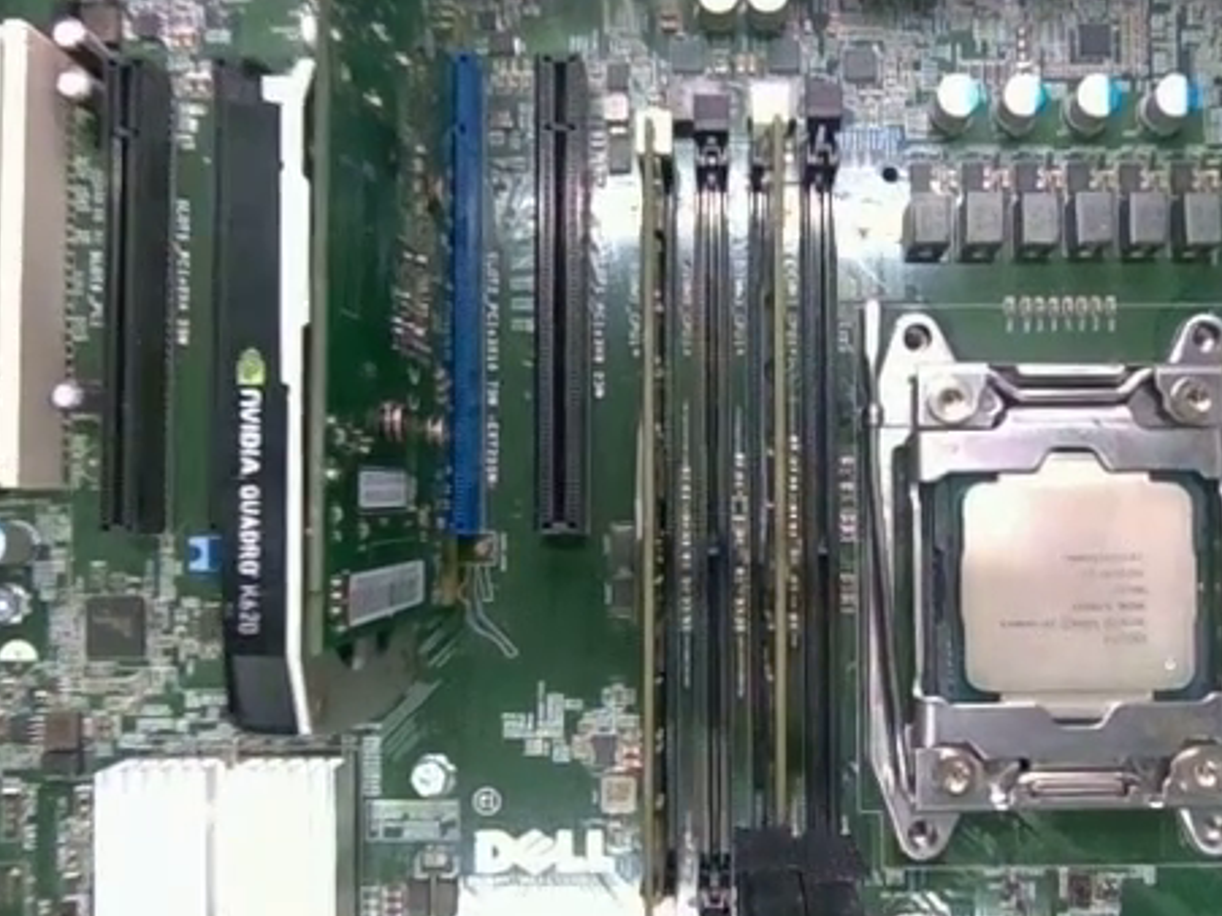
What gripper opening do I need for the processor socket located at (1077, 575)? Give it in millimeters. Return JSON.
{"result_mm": 44}
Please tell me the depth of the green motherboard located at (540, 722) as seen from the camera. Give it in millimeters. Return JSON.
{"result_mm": 204}
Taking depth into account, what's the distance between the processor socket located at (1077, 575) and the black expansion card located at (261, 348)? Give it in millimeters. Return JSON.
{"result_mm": 143}
